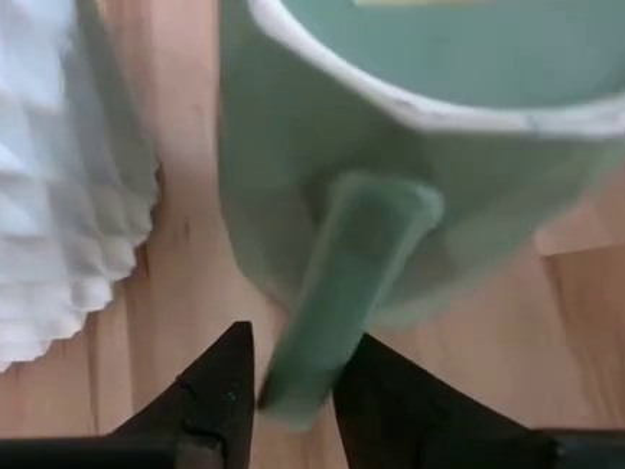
Prompt: sideways and vertical correction to aim the gripper at the green mug?
Response: right by 1.0 cm, up by 5.2 cm

